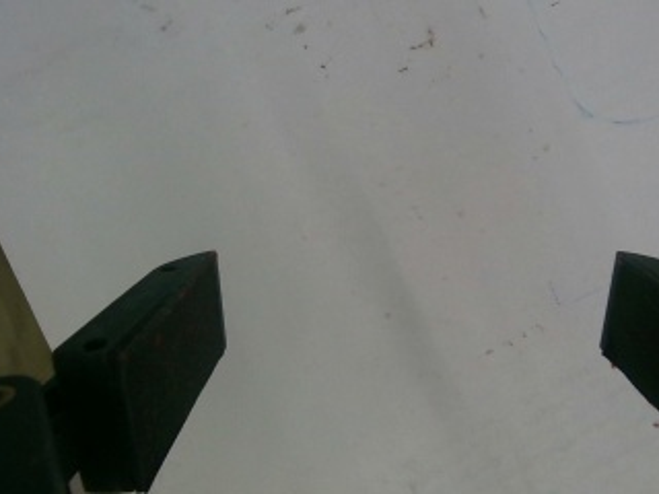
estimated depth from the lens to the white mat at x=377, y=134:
231 millimetres
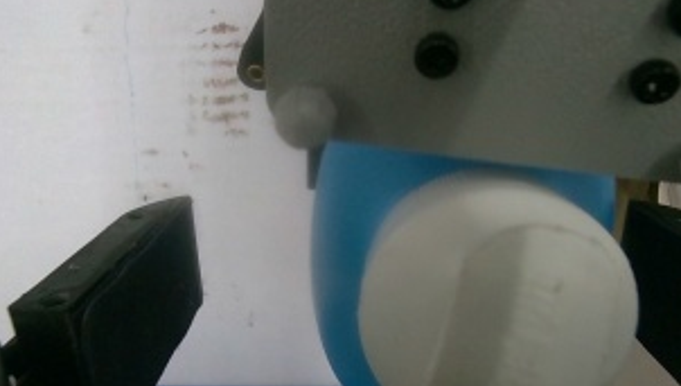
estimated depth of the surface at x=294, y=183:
335 millimetres
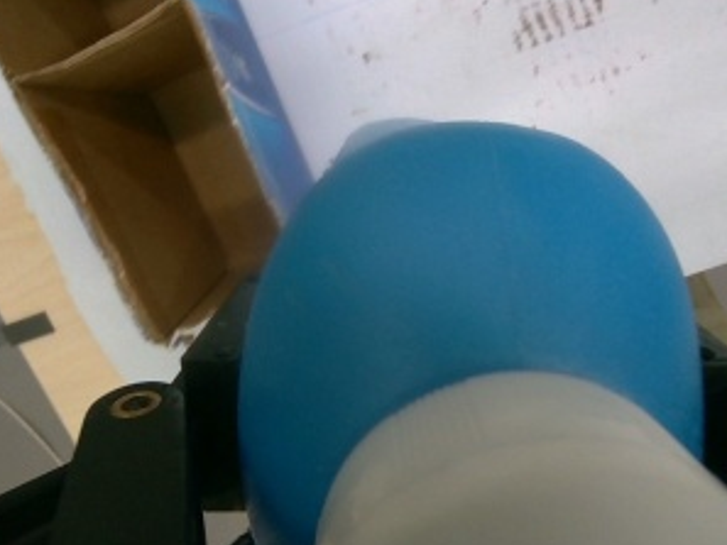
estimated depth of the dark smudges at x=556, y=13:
398 millimetres
